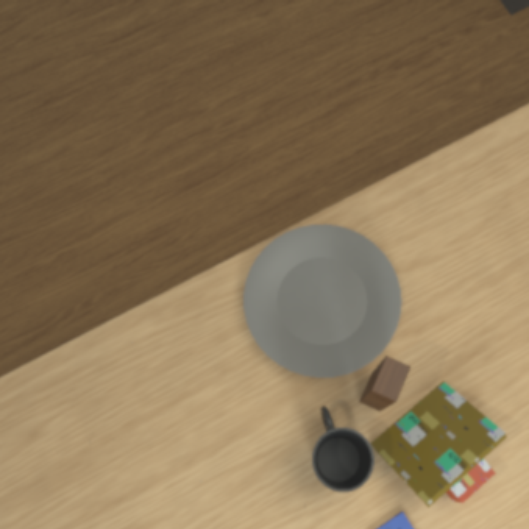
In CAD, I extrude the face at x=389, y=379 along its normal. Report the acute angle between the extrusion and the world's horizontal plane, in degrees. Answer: 90
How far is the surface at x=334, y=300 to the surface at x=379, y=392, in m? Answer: 0.242
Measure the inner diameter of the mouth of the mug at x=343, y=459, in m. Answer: 0.078
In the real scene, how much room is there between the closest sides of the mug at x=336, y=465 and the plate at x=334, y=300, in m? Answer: 0.056
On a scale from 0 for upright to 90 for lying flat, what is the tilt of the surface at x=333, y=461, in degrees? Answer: 90
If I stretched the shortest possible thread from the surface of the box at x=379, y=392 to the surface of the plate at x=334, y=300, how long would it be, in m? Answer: 0.013
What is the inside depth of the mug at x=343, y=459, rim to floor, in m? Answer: 0.102
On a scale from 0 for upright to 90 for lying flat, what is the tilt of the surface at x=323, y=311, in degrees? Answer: 90
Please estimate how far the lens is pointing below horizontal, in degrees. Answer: 72
